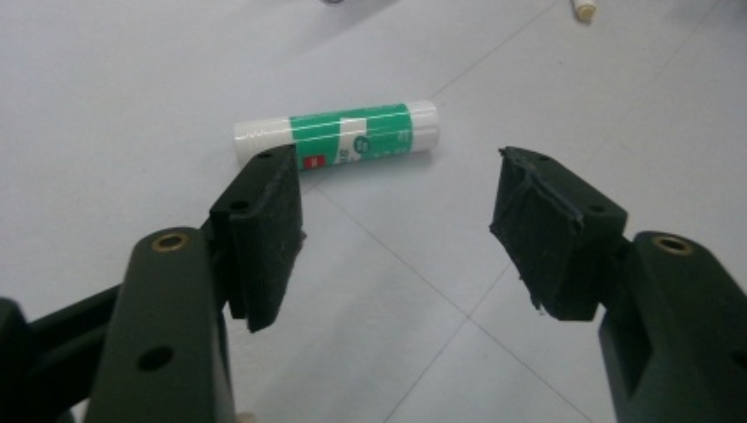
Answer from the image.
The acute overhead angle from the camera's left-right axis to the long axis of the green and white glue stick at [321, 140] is 12 deg.
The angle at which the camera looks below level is 57 deg.
